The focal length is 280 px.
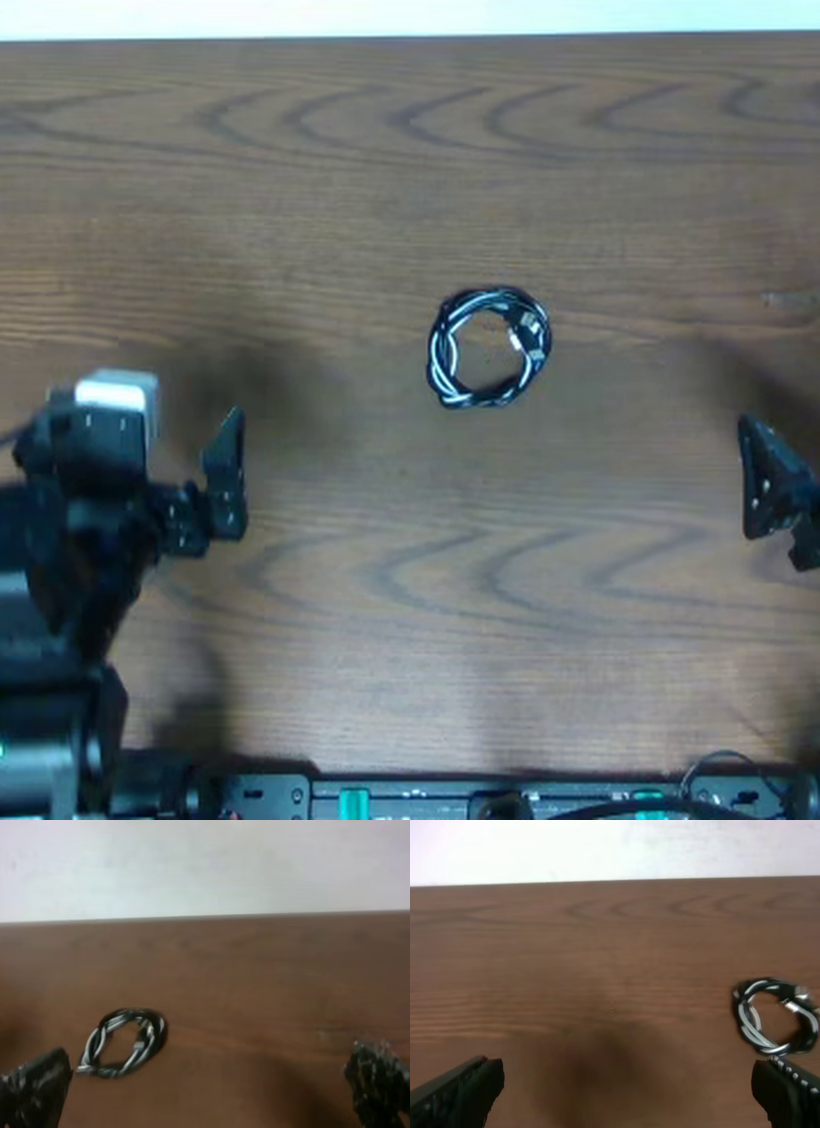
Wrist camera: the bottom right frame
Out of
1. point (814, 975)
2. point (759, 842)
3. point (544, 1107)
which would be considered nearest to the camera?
point (544, 1107)

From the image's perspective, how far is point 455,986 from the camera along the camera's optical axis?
1.324ft

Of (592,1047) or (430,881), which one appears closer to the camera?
(592,1047)

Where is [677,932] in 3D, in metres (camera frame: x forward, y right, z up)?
(0.485, 0.110, 0.073)

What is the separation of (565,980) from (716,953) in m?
0.250

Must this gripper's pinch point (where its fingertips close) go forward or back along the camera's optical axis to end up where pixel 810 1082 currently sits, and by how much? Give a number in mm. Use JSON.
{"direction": "back", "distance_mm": 24}

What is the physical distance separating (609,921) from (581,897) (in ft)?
0.299

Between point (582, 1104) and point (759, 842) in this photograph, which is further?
point (759, 842)

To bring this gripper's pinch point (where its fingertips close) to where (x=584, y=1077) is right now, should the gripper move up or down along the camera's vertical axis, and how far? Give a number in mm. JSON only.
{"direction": "down", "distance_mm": 85}

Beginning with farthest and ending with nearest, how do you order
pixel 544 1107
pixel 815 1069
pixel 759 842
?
1. pixel 759 842
2. pixel 815 1069
3. pixel 544 1107

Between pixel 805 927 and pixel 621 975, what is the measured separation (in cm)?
36.7

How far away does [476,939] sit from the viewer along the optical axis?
0.468 metres

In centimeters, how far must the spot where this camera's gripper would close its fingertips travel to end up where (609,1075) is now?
24.1

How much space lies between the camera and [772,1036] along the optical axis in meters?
0.352

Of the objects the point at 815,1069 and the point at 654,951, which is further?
the point at 654,951

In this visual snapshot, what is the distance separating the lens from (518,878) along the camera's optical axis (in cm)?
56.8

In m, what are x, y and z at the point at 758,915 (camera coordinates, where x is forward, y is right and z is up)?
(0.520, 0.277, 0.113)

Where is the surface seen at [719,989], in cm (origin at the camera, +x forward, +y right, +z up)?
(40.2, 15.5, -2.3)

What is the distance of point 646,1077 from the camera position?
319 mm

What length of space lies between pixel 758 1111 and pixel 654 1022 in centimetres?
15.4

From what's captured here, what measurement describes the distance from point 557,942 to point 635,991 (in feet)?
0.518

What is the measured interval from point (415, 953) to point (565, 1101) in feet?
1.119

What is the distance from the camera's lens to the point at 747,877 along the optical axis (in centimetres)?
61.1

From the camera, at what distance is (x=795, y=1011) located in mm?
374

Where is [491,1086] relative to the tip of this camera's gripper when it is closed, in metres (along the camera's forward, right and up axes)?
(0.003, -0.047, -0.005)

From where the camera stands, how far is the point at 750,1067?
1.068ft

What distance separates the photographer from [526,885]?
22.59 inches
